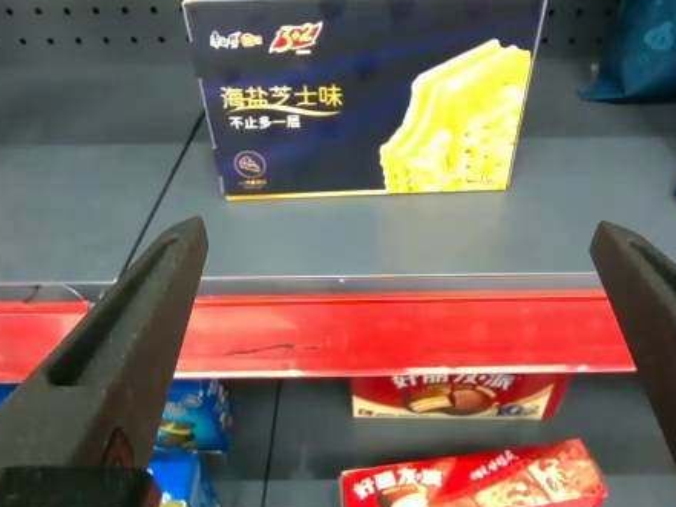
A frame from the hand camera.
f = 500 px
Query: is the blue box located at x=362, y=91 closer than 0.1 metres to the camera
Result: no
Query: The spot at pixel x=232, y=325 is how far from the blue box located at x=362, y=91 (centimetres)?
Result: 12.6 centimetres
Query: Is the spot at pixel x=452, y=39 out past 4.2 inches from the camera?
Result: yes
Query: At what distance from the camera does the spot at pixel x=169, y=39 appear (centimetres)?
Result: 43.6 centimetres
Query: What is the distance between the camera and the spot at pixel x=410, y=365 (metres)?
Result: 0.240 metres
